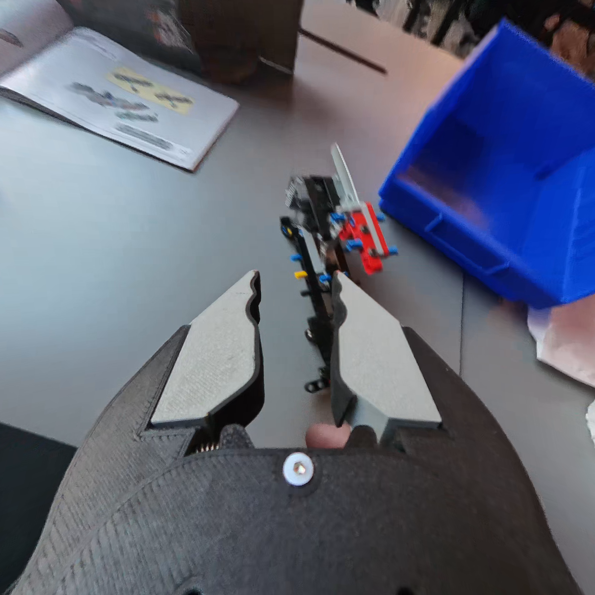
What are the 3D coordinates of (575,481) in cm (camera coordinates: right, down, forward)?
(25.0, 16.5, 22.4)

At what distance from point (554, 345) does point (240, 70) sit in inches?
18.70

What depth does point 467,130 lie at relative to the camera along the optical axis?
392 mm

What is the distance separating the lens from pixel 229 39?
287 mm

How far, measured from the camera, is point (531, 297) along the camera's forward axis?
0.247 metres

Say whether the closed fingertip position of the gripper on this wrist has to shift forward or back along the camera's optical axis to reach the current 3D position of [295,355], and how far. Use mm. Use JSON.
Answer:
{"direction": "forward", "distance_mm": 57}

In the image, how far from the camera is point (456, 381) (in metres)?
0.073

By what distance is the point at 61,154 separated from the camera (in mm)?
229

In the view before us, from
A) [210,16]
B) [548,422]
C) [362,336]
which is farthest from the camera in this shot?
[210,16]

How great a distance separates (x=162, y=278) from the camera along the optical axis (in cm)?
20.8

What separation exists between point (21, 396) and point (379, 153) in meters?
0.418

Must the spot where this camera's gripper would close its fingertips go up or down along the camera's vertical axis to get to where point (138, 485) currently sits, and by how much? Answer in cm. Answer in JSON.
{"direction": "down", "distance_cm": 5.1}

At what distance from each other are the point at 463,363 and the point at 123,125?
1.361 ft

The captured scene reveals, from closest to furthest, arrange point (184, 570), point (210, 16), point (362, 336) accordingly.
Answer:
point (184, 570) < point (362, 336) < point (210, 16)

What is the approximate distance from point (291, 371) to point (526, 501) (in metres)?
0.165

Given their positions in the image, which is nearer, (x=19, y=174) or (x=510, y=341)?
(x=19, y=174)

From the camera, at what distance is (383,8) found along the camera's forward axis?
7.094 ft

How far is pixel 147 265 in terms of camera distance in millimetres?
210

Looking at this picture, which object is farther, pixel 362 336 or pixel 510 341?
pixel 510 341

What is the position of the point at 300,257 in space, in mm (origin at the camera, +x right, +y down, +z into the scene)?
(3, -35, 213)

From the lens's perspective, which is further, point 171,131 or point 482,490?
point 171,131

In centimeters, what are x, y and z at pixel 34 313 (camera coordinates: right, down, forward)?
(-18.9, 1.1, 17.9)

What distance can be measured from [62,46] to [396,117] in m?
0.407

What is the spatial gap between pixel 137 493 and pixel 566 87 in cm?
54.9

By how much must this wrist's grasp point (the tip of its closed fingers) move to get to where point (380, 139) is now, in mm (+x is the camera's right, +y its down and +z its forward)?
(113, -201, 187)

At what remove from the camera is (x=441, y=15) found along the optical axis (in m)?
1.565

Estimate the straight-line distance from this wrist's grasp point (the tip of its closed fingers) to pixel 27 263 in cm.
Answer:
20.9
